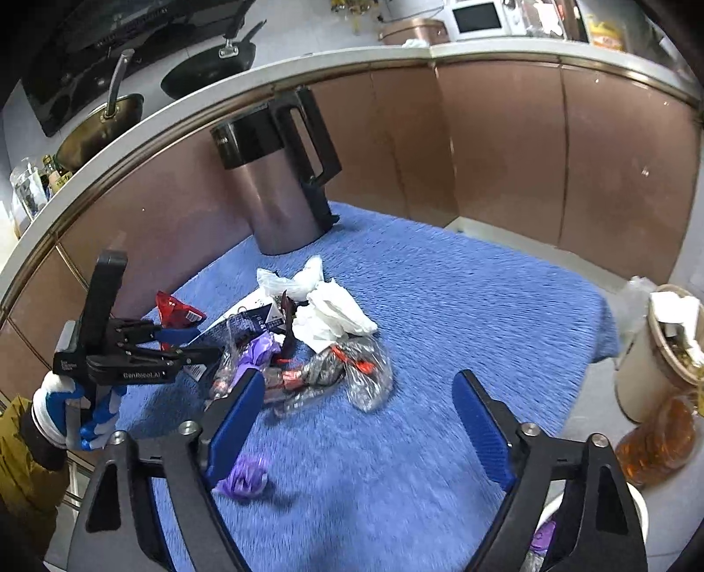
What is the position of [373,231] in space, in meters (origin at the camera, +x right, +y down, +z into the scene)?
(0.024, -0.102, 0.399)

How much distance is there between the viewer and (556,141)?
21.01 inches

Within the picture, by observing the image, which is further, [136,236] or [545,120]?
[545,120]

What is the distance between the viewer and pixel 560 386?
15.8 centimetres

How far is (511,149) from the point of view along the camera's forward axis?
0.676m

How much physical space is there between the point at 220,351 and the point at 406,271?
22.6 centimetres

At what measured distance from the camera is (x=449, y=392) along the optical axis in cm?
19.1

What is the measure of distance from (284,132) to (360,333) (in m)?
0.305

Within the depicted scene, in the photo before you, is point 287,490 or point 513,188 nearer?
point 287,490

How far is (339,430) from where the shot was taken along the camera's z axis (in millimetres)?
194

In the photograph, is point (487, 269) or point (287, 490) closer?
point (287, 490)

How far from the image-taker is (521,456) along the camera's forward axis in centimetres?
6.0

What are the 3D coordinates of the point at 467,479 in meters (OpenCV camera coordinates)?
(0.072, 0.118, 0.138)

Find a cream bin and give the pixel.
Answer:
[655,352]

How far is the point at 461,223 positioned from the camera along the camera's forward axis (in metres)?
1.050

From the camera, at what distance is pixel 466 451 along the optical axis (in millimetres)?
153

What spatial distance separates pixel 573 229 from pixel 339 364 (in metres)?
0.903

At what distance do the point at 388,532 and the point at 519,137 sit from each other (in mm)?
958
